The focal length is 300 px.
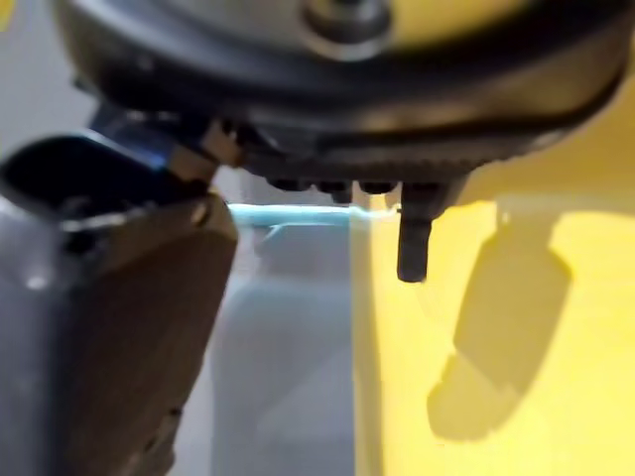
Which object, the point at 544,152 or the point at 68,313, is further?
the point at 544,152

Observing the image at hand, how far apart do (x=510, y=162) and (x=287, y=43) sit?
133 millimetres

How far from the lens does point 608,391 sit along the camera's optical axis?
0.316 ft

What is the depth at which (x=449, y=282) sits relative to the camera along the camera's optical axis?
15.6cm

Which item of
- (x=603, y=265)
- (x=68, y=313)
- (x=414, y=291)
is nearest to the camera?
(x=68, y=313)

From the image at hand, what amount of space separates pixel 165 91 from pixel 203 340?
0.047m

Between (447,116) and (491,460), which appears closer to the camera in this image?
(447,116)

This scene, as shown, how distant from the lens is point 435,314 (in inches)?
6.20

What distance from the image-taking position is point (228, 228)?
5.8 cm

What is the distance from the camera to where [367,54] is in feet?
0.125

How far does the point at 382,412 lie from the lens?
0.231 metres

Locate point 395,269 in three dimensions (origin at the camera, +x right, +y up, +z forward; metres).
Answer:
(0.053, -0.018, 0.219)

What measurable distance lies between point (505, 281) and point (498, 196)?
5.0 cm

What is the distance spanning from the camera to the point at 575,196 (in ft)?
0.376

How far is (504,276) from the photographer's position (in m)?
0.111

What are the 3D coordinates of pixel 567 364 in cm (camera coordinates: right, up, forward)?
(6.6, -3.2, 8.1)

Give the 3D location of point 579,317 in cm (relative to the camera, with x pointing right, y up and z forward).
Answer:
(9.0, -2.5, 10.5)

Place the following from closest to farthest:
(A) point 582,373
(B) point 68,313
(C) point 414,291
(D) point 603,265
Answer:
(B) point 68,313, (A) point 582,373, (D) point 603,265, (C) point 414,291

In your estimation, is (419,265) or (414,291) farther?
(414,291)

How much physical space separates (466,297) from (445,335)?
0.021 metres

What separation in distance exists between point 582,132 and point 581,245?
0.141 feet

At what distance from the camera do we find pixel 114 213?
39 millimetres

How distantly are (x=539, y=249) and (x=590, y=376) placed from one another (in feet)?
0.137
